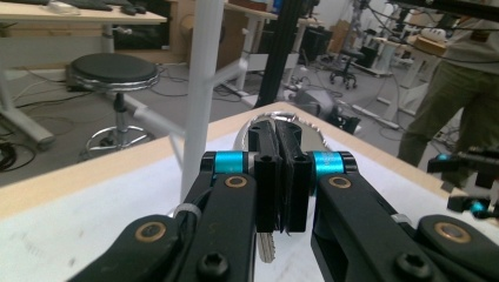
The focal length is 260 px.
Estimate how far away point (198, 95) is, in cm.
21.2
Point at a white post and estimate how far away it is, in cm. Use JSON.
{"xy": [198, 114], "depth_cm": 21.8}
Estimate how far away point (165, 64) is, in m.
2.632
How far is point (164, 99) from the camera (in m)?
1.966
